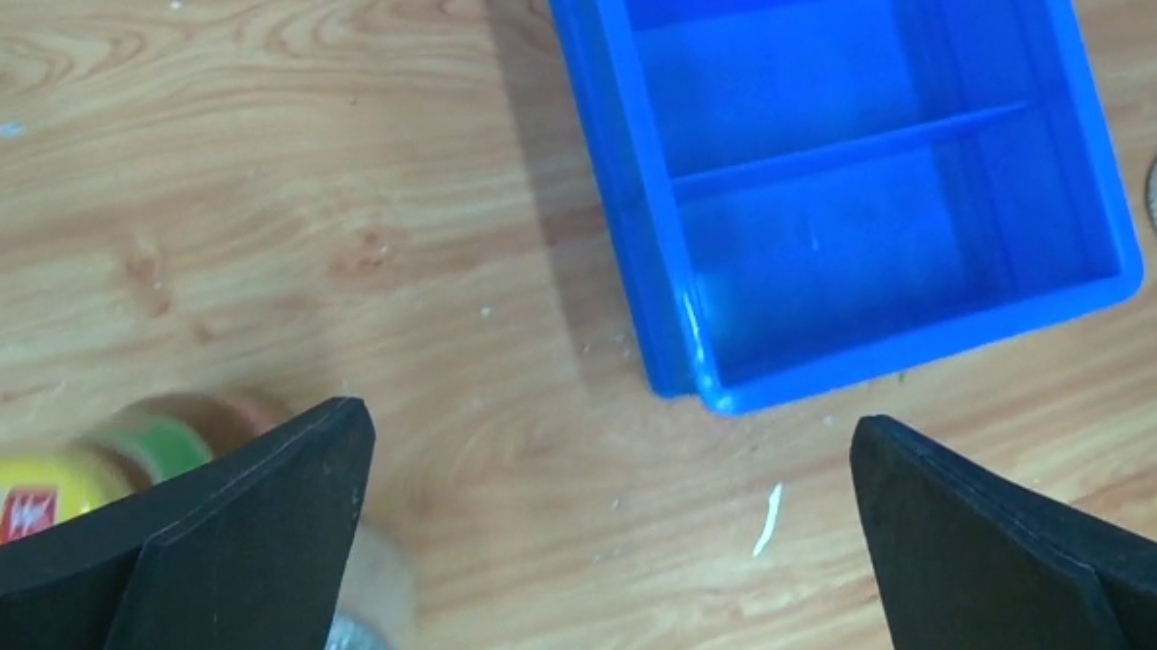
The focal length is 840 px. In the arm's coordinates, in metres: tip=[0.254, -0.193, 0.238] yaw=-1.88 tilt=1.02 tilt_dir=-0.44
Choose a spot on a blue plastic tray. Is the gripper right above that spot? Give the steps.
Blue plastic tray: pixel (817, 24)
Spot straight below the gripper: (506, 426)
Gap right in the image ~ 0.143 m
Gap up in the image ~ 0.198 m
Image right, in the arm's axes = (cos(yaw), sin(yaw)) = (cos(-1.88), sin(-1.88)) = (-0.304, -0.953)
Image up, in the arm's axes = (-sin(yaw), cos(yaw)) = (0.953, -0.304)
Move = gap right * image right + gap up * image up = 0.143 * (-0.304, -0.953) + 0.198 * (0.953, -0.304) = (0.145, -0.196) m
New position = tip + move = (0.254, -0.193) + (0.145, -0.196) = (0.399, -0.389) m
Distance to move = sqrt(0.145**2 + (-0.196)**2) = 0.244 m
Lined up (within 0.02 m)? 0.244 >= 0.02, so no
